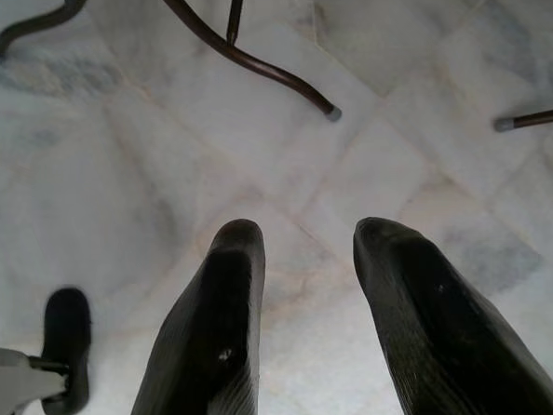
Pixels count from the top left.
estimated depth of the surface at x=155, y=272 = 25.5 in
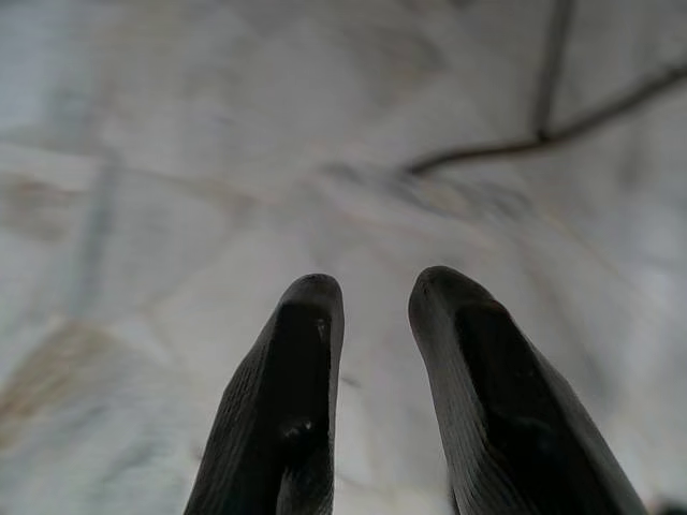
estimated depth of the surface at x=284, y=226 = 32.2 in
